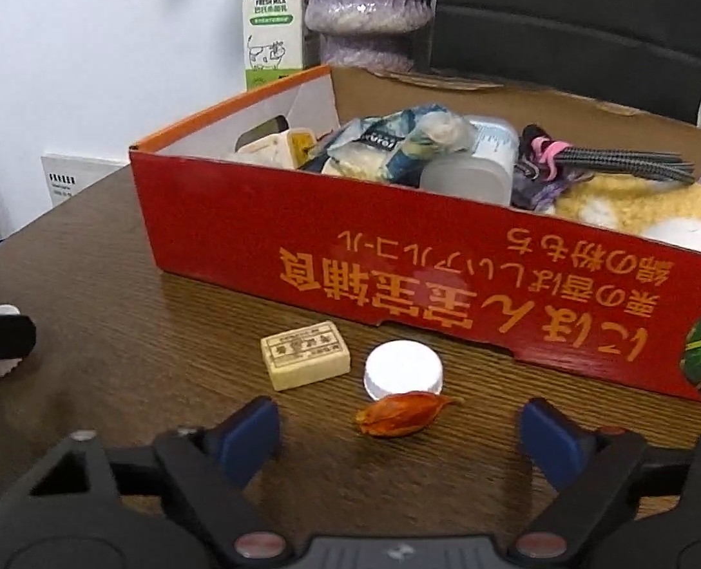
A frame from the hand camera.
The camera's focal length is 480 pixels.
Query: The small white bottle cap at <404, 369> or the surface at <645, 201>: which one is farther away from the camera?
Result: The surface at <645, 201>.
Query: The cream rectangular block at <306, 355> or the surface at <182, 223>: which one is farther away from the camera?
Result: The surface at <182, 223>.
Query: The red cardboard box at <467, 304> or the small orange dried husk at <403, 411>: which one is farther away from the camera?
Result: The red cardboard box.
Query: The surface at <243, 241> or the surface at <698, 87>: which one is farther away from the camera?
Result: The surface at <698, 87>.
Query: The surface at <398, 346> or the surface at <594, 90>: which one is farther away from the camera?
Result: The surface at <594, 90>.
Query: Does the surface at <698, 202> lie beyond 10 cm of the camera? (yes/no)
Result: Yes.
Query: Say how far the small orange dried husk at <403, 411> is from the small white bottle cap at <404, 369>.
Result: 2.4 cm.
